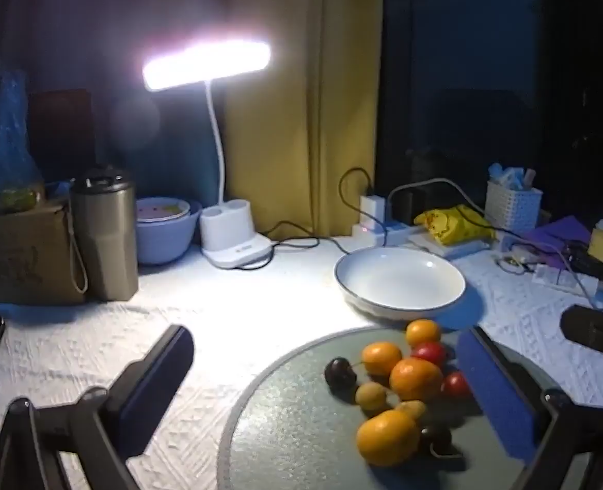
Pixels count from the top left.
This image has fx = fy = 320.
[INFO] depth to the spot at (369, 61): 0.446 m
[INFO] depth to the spot at (515, 78): 0.660 m
[INFO] depth to the spot at (478, 323): 0.339 m
[INFO] depth to the spot at (139, 285): 0.411 m
[INFO] Euclidean the spot at (139, 285)–the spot at (478, 323): 0.459 m
[INFO] deeper object, the spot at (70, 157) vs the spot at (582, 287): the spot at (70, 157)
